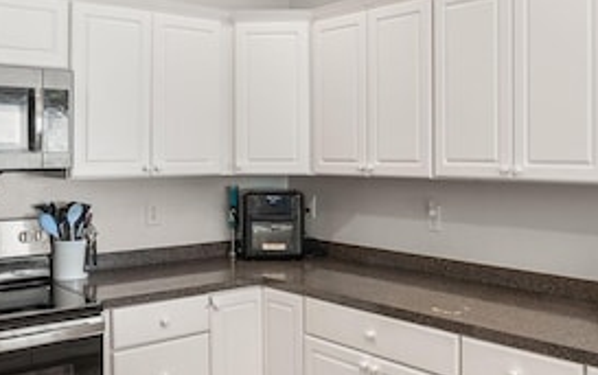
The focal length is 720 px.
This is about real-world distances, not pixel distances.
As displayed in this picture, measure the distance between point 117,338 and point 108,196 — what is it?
34.8 inches

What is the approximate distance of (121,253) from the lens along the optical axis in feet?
12.0

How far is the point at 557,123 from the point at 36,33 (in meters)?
2.16

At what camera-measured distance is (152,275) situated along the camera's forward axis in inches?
136

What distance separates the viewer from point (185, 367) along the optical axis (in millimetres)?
3155

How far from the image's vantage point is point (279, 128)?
12.1ft

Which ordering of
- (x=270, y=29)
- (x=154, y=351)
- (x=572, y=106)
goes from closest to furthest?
(x=572, y=106), (x=154, y=351), (x=270, y=29)

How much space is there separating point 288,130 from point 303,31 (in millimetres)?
513

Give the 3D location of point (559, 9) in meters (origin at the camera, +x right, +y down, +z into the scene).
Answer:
(0.95, -0.65, 2.59)

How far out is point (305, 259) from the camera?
397cm

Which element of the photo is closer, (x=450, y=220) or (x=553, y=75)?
(x=553, y=75)

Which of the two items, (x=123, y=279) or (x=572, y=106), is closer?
(x=572, y=106)

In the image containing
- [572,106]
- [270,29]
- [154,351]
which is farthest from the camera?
[270,29]

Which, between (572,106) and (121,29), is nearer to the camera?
(572,106)

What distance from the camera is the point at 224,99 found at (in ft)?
12.1

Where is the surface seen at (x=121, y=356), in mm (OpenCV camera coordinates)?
(-728, 695, 2972)

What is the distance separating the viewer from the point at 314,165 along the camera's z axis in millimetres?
3705

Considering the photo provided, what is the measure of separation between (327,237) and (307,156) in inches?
23.7

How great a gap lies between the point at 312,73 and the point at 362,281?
3.68 feet

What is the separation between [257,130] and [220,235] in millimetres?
703

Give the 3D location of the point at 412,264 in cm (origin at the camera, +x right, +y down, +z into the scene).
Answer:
(58, 39, 359)

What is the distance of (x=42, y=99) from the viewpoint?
10.0 feet

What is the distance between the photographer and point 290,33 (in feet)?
12.1
